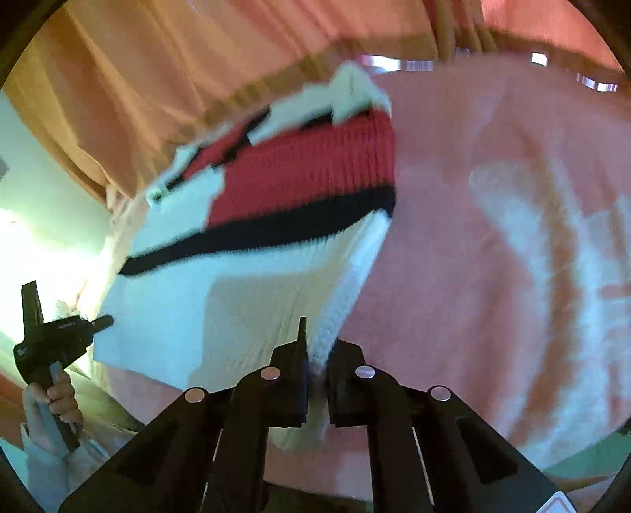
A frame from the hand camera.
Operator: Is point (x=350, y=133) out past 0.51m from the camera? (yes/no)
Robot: No
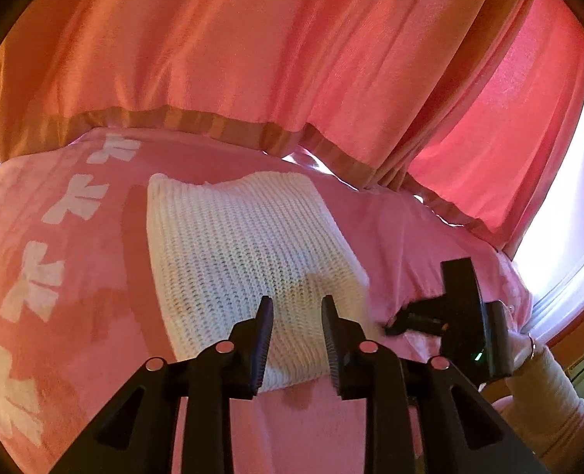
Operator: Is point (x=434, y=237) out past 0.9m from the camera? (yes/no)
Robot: No
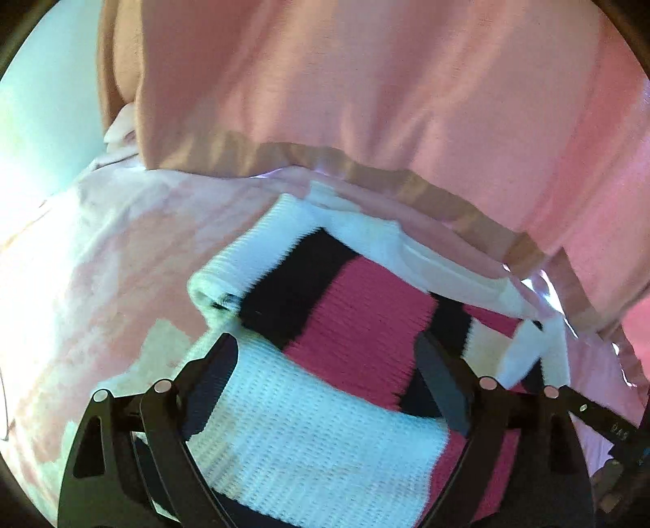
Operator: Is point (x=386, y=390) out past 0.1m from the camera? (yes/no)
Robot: Yes
